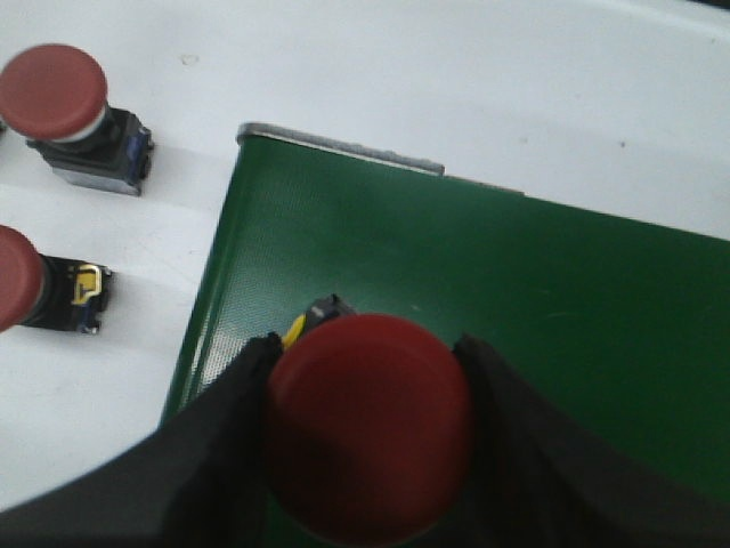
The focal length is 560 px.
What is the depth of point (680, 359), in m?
0.207
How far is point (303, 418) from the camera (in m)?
0.099
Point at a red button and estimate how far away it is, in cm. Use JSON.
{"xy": [54, 82], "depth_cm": 20.1}
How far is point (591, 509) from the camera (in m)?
0.064
